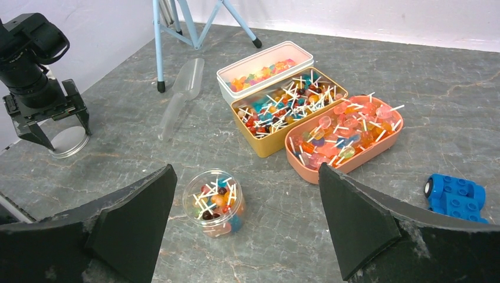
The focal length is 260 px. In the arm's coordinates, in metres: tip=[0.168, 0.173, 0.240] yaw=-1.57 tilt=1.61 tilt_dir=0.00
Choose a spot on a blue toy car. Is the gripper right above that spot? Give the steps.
Blue toy car: pixel (455, 196)
Going straight down, the gripper lands at: (279, 275)
Offset right in the picture ≈ 0.228 m
Offset up in the picture ≈ 0.073 m
Picture right, in the arm's axes = (cos(yaw), sin(yaw)) = (cos(-1.57), sin(-1.57)) = (0.001, -1.000)
Picture up, in the arm's axes = (-sin(yaw), cos(yaw)) = (1.000, 0.001)
Move = offset right × picture right + offset up × picture up = 0.228 × (0.001, -1.000) + 0.073 × (1.000, 0.001) = (0.073, -0.228) m
Goal = tip + move = (0.168, 0.173) + (0.073, -0.228) = (0.241, -0.055) m
Length of the move = √(0.073² + (-0.228)²) = 0.239 m
Lined up (within 0.02 m)? 0.239 ≥ 0.02, so no
